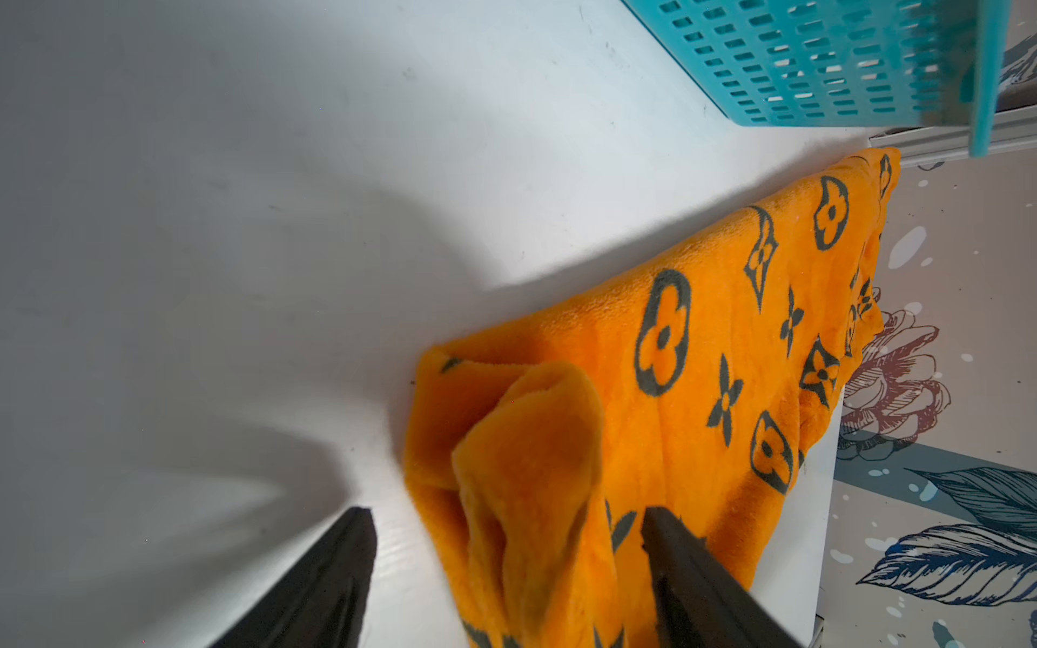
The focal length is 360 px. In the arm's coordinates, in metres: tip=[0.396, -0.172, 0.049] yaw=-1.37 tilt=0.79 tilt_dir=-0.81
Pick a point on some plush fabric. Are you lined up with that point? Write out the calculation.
Plush fabric: pixel (660, 392)
Going straight down, the gripper lands at: (514, 523)
Gap right in the image ≈ 0.095 m
Gap up in the image ≈ 0.013 m
Image right, in the arm's axes = (cos(yaw), sin(yaw)) = (cos(-1.37), sin(-1.37)) = (0.199, -0.980)
Image up, in the arm's axes = (-sin(yaw), cos(yaw)) = (0.980, 0.199)
Move = gap right × image right + gap up × image up = 0.095 × (0.199, -0.980) + 0.013 × (0.980, 0.199) = (0.032, -0.091) m
New position = tip + move = (0.396, -0.172) + (0.032, -0.091) = (0.428, -0.263) m
Distance to move = √(0.032² + (-0.091)²) = 0.096 m
Lined up (within 0.02 m)? 0.096 ≥ 0.02, so no
